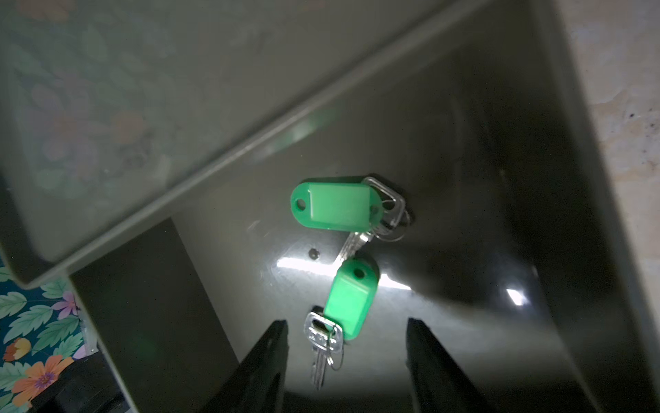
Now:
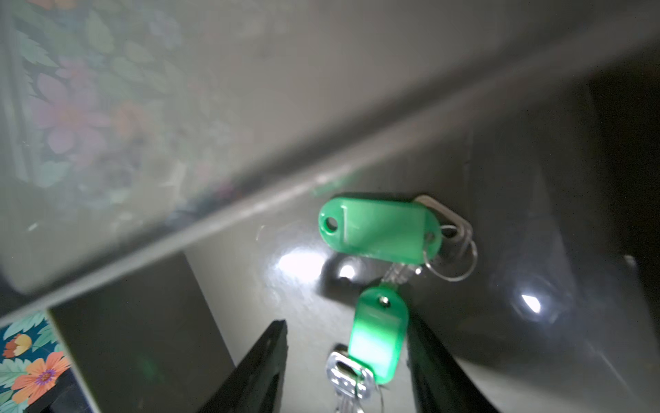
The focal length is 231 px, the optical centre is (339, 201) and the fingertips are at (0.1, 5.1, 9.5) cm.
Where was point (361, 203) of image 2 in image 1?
[323, 185]
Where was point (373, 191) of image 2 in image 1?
[332, 176]
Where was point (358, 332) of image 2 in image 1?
[334, 297]
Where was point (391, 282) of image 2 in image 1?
[348, 250]
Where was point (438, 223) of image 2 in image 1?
[379, 198]
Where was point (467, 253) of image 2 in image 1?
[402, 219]
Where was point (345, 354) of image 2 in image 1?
[321, 314]
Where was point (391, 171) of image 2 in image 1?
[345, 159]
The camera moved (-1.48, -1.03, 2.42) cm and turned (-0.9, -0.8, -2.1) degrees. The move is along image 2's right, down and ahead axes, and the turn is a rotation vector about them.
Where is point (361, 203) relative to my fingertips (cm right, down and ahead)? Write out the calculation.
Match in image 1: (323, 185)
Lens distortion: small
With the camera's turn undone = (323, 185) rotated by (0.9, 0.8, 2.1) degrees = (327, 181)
Disparity in x = 327 − 361 = -34 px
Pixels from centre = 327 − 339 = -12 px
Depth = (focal length × move right − pixels from centre × move ahead) / disparity = (231 × (-1.48) − (-12) × 2.42) / (-34) = (-341.88 − (-29.04)) / (-34) = -312.84 / (-34) = 9.2 cm
Right of the camera = (x − centre x) × depth / focal length = (361 − 339) × 9.2 / 231 = 0.9 cm
Down from the camera = (y − centre y) × depth / focal length = (203 − 201) × 9.2 / 231 = 0.1 cm
Offset = (right, down, depth) − fingertips = (0.9, 0.1, 9.2) − (0.1, 5.1, 9.5) = (0.8, -5.0, -0.3) cm
Between the fingers? no
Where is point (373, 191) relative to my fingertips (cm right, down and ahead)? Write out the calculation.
Match in image 1: (332, 176)
Lens distortion: small
With the camera's turn undone = (332, 176) rotated by (0.9, 0.8, 2.1) degrees = (336, 172)
Disparity in x = 336 − 373 = -37 px
Pixels from centre = 336 − 339 = -3 px
Depth = (focal length × move right − pixels from centre × move ahead) / disparity = (231 × (-1.48) − (-3) × 2.42) / (-37) = (-341.88 − (-7.26)) / (-37) = -334.62 / (-37) = 9.0 cm
Right of the camera = (x − centre x) × depth / focal length = (373 − 339) × 9.0 / 231 = 1.3 cm
Down from the camera = (y − centre y) × depth / focal length = (191 − 201) × 9.0 / 231 = -0.4 cm
Offset = (right, down, depth) − fingertips = (1.3, -0.4, 9.0) − (0.1, 5.1, 9.5) = (1.2, -5.5, -0.5) cm
Between the fingers? no
